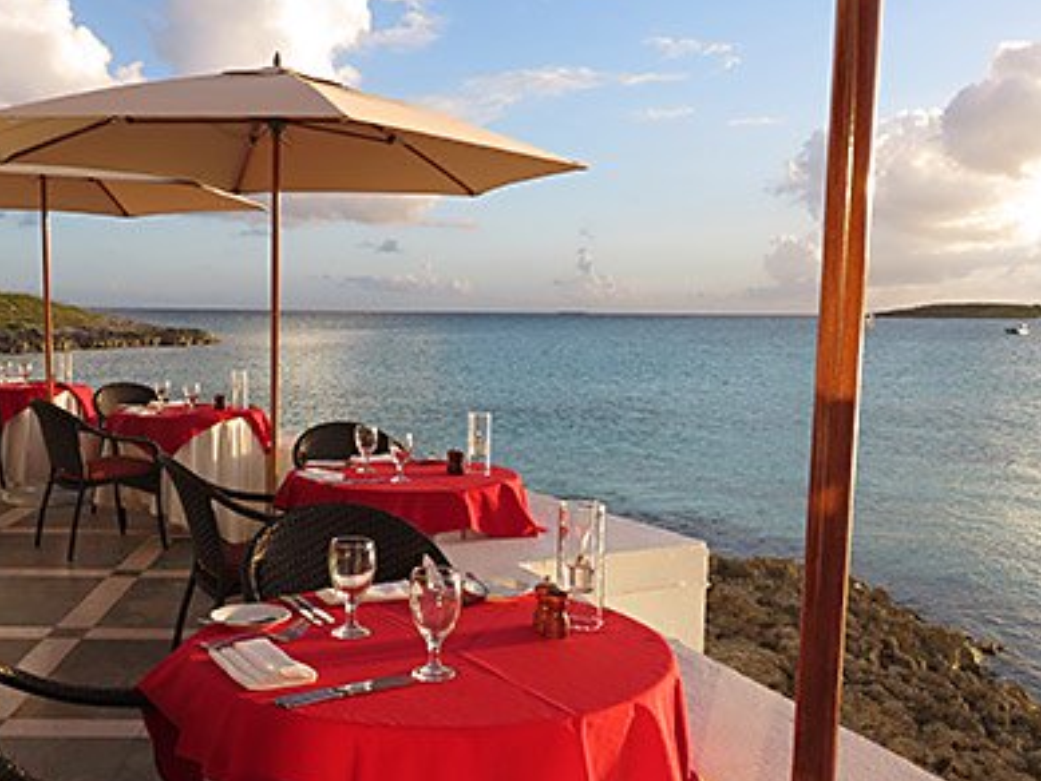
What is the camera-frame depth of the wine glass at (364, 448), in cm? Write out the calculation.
Opposite edges: (365, 424), (365, 472)
Actual size across the view ≈ 23.9 cm
Size in the image = 472 - 424 = 48 px
Focal length ≈ 980 px
Distance from the camera = focal length * actual size / size in the image = 980 * 23.9 / 48 = 488.0 cm
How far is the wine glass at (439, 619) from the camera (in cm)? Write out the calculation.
Opposite edges: (430, 557), (430, 683)
Actual size across the view ≈ 24.4 cm
Size in the image = 683 - 557 = 126 px
Distance from the camera = focal length * actual size / size in the image = 980 * 24.4 / 126 = 189.8 cm
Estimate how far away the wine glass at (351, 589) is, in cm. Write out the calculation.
Opposite edges: (352, 535), (352, 640)
Actual size across the view ≈ 22.7 cm
Size in the image = 640 - 535 = 105 px
Distance from the camera = focal length * actual size / size in the image = 980 * 22.7 / 105 = 211.9 cm
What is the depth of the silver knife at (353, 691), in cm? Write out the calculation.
Opposite edges: (275, 704), (413, 679)
Actual size across the view ≈ 26.3 cm
Size in the image = sqrt((413 - 275)^2 + (704 - 679)^2) = 140 px
Distance from the camera = focal length * actual size / size in the image = 980 * 26.3 / 140 = 184.1 cm
